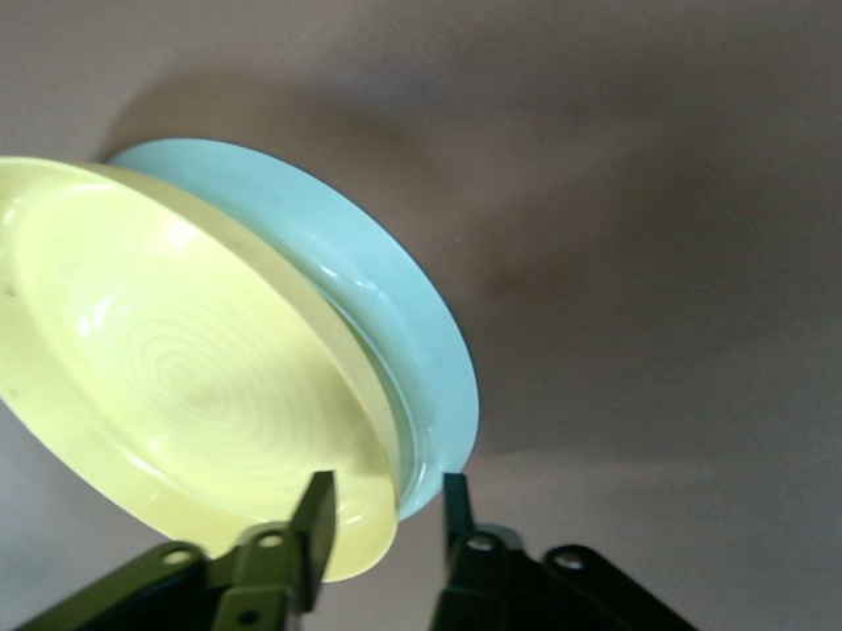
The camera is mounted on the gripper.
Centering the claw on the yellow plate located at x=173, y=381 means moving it 9.2 cm to the left and 2.8 cm up.
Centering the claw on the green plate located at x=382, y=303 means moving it 0.2 cm to the left and 6.4 cm up.
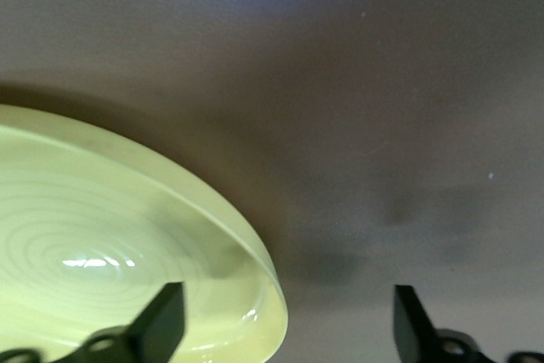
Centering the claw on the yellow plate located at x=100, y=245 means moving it 7.7 cm to the left and 2.5 cm up.
